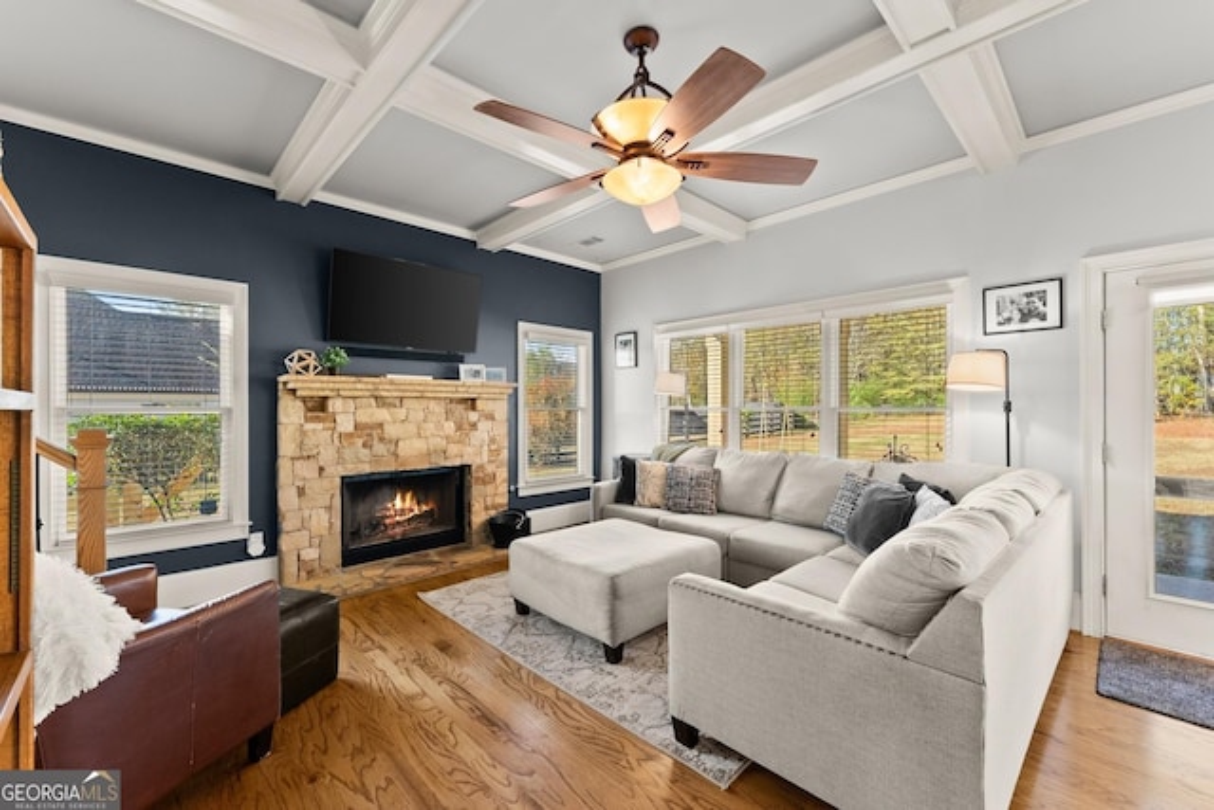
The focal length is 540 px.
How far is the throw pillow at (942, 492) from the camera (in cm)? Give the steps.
Edges: (898, 479), (956, 501)
Actual size ≈ 35.5 cm
Apparent size = sqrt((956 - 898)^2 + (501 - 479)^2) = 62 px
Distance = focal length * actual size / apparent size = 540 * 35.5 / 62 = 309.2 cm
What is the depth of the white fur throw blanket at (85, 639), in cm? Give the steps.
Edges: (43, 553), (35, 726)
Actual size ≈ 35.0 cm
Apparent size = sqrt((43 - 35)^2 + (726 - 553)^2) = 173 px
Distance = focal length * actual size / apparent size = 540 * 35.0 / 173 = 109.2 cm
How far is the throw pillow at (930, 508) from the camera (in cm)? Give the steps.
Edges: (908, 526), (951, 502)
Actual size ≈ 23.7 cm
Apparent size = sqrt((951 - 908)^2 + (526 - 502)^2) = 49 px
Distance = focal length * actual size / apparent size = 540 * 23.7 / 49 = 261.2 cm
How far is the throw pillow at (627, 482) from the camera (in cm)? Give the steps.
Edges: (628, 455), (624, 504)
Actual size ≈ 40.3 cm
Apparent size = sqrt((628 - 624)^2 + (504 - 455)^2) = 49 px
Distance = focal length * actual size / apparent size = 540 * 40.3 / 49 = 444.1 cm
